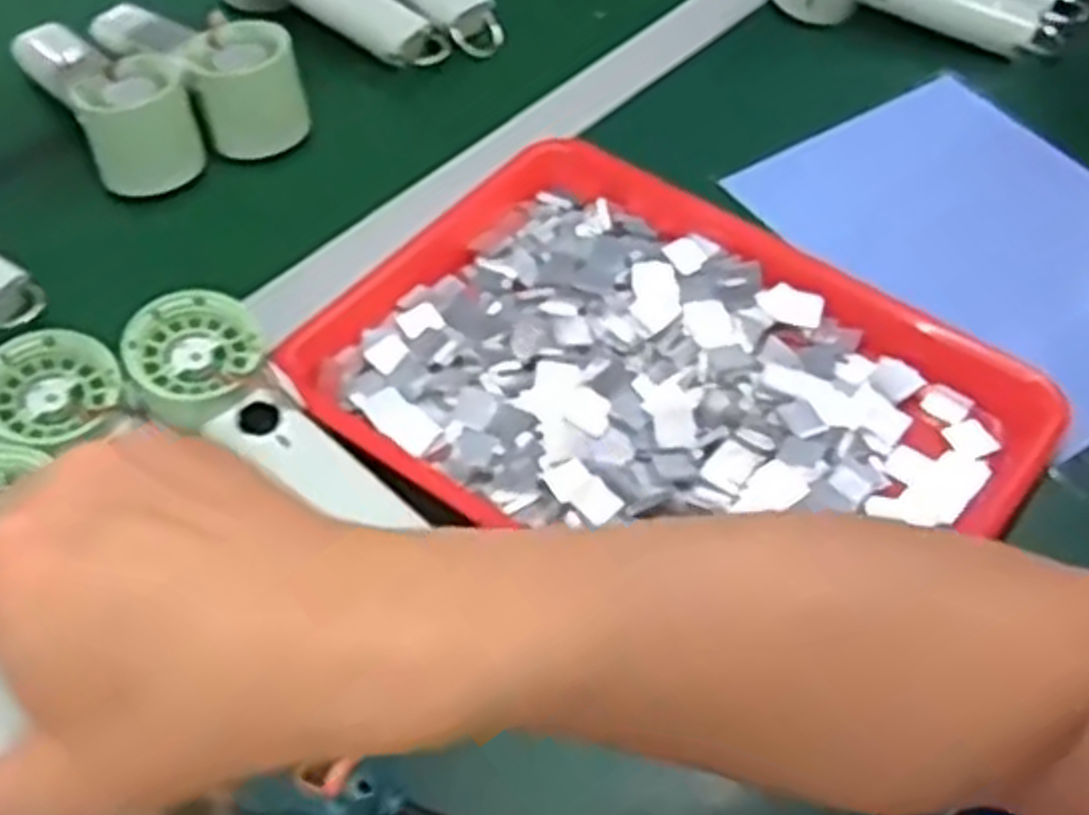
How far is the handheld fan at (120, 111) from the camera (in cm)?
74.6
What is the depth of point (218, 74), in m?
0.73
